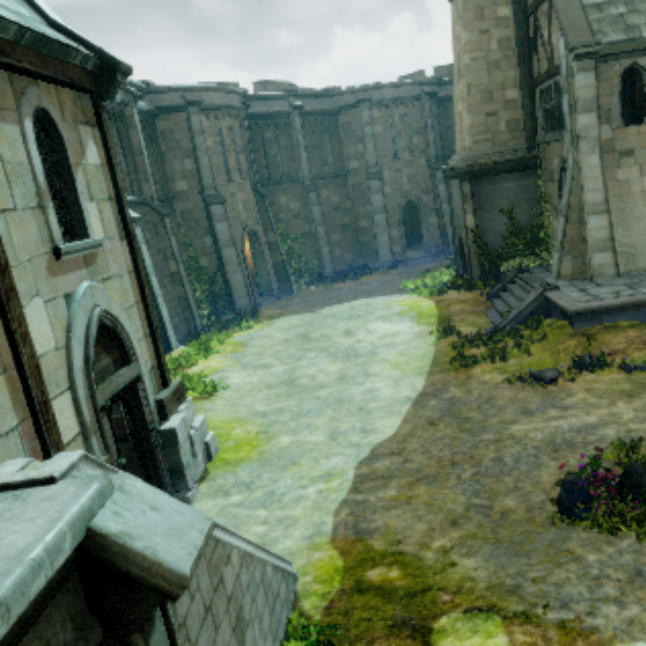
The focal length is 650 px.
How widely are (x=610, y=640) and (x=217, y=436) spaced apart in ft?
32.7

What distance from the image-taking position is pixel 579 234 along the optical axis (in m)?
20.1

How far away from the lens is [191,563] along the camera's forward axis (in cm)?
355

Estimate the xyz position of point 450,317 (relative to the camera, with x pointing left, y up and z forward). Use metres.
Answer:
(-4.50, 0.12, 22.37)

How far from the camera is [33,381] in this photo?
827 cm

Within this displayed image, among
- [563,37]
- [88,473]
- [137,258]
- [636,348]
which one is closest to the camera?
[88,473]

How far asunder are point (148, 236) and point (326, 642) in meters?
21.3

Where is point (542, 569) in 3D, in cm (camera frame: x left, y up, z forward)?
(-288, -322, 810)

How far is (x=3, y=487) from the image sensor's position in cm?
376

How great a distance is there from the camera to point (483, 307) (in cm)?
2307

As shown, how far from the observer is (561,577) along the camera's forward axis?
7.87 metres

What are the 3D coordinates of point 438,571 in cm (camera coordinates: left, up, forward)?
(-158, -336, 851)

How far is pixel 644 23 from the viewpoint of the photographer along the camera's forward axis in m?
19.0

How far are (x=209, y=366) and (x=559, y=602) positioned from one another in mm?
14617

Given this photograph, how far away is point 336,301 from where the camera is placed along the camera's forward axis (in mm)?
30612

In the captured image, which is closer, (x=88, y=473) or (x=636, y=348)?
(x=88, y=473)

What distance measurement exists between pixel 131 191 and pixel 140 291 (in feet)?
49.7

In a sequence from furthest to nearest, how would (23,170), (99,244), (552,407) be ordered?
(552,407) > (99,244) > (23,170)

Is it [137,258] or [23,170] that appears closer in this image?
[23,170]

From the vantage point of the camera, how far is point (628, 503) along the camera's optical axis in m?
8.70

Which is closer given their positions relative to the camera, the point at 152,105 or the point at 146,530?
the point at 146,530

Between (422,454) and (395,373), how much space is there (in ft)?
18.5

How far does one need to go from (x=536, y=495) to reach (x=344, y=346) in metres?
11.7
